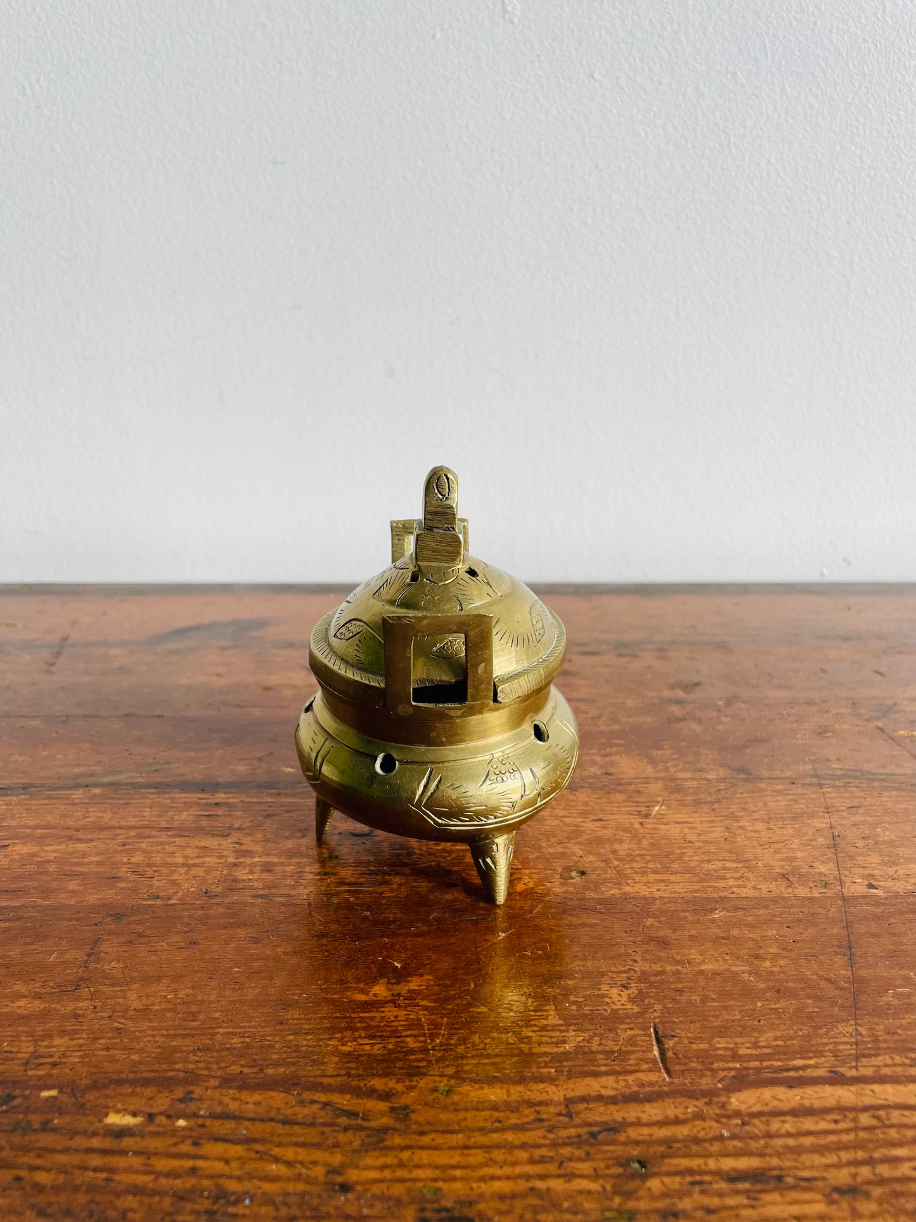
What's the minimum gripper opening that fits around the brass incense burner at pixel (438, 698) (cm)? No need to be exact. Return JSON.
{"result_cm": 7}

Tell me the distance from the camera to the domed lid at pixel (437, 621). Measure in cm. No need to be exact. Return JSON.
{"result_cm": 25}

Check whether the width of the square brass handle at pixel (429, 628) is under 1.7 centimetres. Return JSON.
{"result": false}

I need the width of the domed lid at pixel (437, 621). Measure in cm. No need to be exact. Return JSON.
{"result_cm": 7}

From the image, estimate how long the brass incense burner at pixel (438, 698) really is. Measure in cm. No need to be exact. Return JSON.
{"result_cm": 12}

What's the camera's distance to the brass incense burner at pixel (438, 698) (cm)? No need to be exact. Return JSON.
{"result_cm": 27}

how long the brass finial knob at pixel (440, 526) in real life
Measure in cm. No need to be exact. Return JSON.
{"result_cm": 3}

